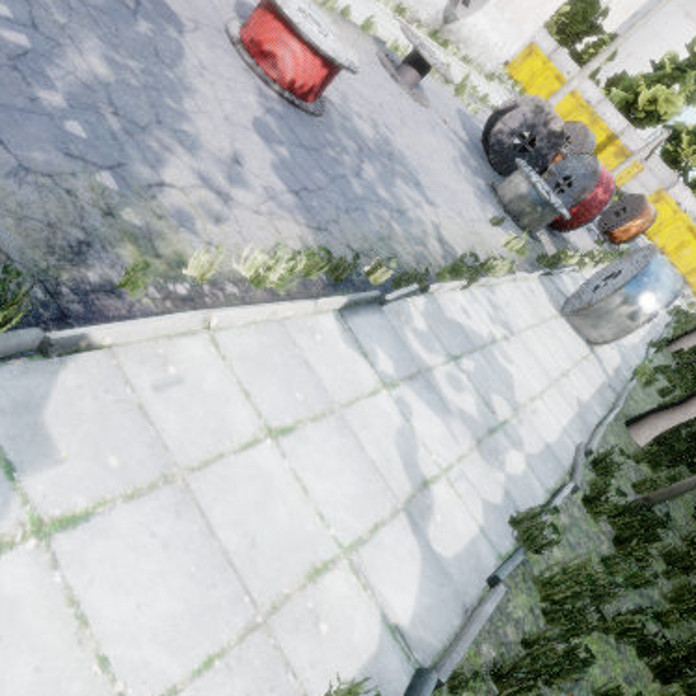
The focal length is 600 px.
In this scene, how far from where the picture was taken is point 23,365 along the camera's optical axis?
3.21 meters

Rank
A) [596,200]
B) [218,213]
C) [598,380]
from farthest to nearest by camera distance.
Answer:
[596,200] > [598,380] > [218,213]

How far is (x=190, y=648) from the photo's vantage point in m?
2.97

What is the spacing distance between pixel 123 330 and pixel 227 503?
1336mm

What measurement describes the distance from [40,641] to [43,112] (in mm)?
4215

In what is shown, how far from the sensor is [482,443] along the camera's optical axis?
7099 mm

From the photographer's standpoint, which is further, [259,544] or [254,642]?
[259,544]

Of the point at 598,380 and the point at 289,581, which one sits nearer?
the point at 289,581

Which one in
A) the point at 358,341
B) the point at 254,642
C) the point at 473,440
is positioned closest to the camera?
the point at 254,642

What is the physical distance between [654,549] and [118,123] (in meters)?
8.88

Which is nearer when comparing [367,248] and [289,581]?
[289,581]

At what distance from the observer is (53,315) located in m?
3.59

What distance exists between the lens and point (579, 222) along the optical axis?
1879cm

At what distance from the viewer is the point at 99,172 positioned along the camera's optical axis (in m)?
4.84

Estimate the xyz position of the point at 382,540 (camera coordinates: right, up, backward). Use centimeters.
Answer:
(23, -150, -461)

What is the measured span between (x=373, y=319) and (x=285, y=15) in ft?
16.0

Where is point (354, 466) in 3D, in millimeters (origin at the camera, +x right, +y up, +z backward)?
(21, -1005, -5021)

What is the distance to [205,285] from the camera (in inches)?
197

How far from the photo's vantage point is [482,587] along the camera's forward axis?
17.6 feet

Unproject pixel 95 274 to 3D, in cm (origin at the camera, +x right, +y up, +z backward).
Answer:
(-183, 53, -409)

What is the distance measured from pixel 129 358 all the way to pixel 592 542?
6247 millimetres

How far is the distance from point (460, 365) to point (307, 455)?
12.5 ft

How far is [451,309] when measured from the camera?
9034mm
